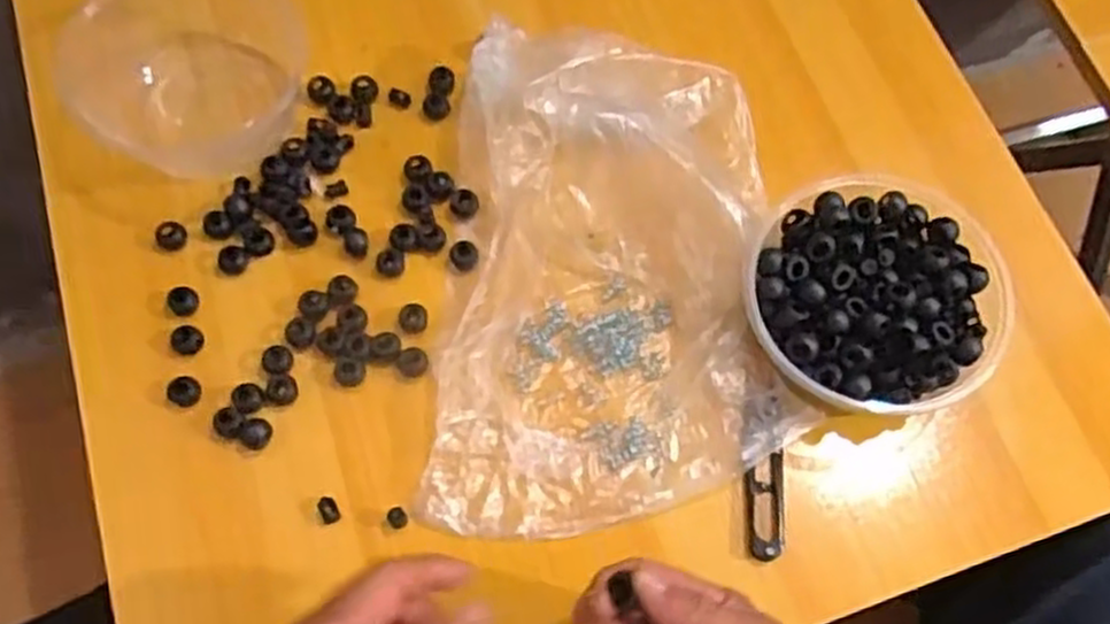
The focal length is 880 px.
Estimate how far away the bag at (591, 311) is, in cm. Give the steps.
Edge pixels: (591, 32), (591, 532)
Physical span ≈ 28.7 cm
Span in the image = 532 - 32 = 500 px
Depth = focal length * physical span / span in the image = 880 * 28.7 / 500 = 50.5 cm
